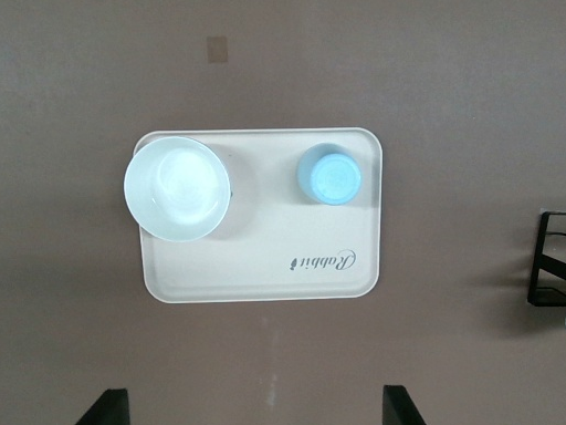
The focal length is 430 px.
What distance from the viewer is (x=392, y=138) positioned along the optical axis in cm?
54.3

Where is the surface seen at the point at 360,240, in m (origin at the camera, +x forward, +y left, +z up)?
(0.563, -0.103, -0.037)

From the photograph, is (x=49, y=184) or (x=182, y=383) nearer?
(x=49, y=184)

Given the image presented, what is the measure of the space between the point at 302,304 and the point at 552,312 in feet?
1.166

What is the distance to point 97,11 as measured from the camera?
1.659 feet

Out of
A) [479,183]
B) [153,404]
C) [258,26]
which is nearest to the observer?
[258,26]

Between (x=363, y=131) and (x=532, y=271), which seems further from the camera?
(x=532, y=271)

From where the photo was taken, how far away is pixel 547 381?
612mm

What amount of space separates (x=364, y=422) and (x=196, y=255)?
0.347 metres

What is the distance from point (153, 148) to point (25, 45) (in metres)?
0.197

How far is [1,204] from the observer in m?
0.539

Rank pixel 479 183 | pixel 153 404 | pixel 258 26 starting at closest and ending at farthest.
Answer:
pixel 258 26 < pixel 479 183 < pixel 153 404

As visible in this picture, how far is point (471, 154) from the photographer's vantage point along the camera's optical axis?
21.67 inches

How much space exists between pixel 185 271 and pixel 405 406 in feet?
1.522

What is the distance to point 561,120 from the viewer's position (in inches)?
21.54

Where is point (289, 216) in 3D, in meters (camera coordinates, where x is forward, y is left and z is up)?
(0.554, -0.008, -0.005)

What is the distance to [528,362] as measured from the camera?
0.605 meters

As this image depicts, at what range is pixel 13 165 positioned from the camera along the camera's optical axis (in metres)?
0.532

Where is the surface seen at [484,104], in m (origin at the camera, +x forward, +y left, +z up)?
(0.540, -0.253, 0.135)

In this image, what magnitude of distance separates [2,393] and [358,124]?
23.89 inches

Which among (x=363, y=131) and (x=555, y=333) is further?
(x=555, y=333)

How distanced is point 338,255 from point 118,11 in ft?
1.300

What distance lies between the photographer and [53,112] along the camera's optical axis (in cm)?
52.3
